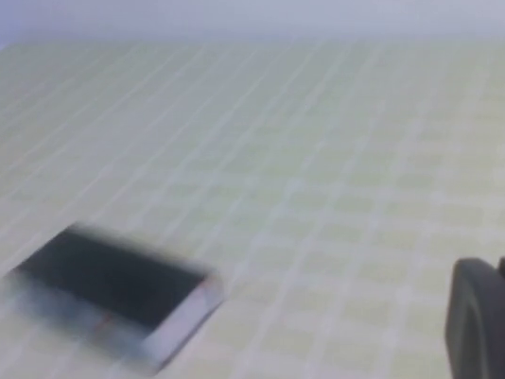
What would you say the width of the case is? Report lengths in inches. Number only.
3.3
